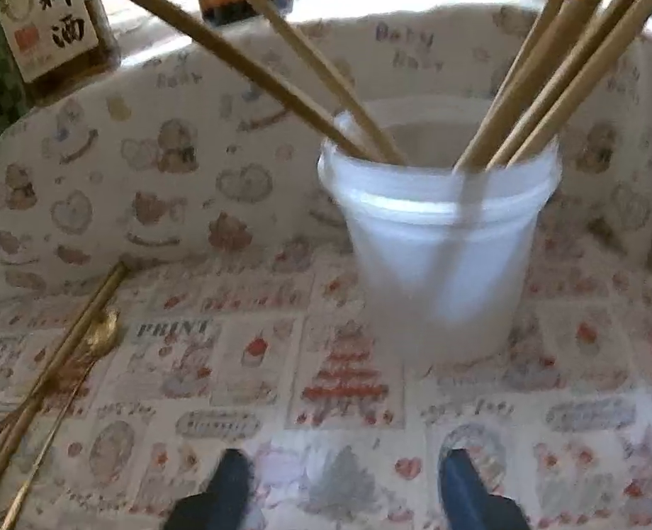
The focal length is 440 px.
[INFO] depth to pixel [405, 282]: 16.9 centimeters
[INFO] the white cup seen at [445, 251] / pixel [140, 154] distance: 20.3 centimeters
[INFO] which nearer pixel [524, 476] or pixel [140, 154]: pixel [524, 476]
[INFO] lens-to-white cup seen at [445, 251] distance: 15.1 centimeters
